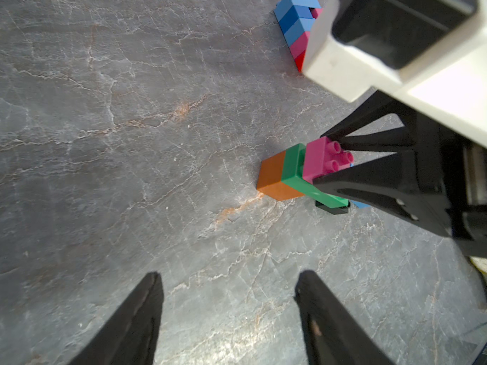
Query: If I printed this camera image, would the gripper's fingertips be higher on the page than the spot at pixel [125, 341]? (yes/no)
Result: yes
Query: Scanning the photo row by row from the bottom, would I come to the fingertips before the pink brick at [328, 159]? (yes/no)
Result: yes
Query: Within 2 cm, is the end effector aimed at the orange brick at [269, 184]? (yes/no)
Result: no
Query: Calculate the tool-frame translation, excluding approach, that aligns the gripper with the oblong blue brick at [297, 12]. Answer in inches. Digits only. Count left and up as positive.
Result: [-3.8, 3.8]
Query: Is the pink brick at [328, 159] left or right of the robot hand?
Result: right
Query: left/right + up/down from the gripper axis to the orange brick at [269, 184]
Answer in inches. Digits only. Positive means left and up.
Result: [-1.6, -1.7]
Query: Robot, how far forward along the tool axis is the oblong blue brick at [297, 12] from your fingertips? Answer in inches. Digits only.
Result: 11.9
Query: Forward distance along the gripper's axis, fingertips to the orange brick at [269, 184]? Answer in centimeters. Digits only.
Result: 12.7
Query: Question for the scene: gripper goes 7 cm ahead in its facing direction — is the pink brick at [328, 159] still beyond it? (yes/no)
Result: yes
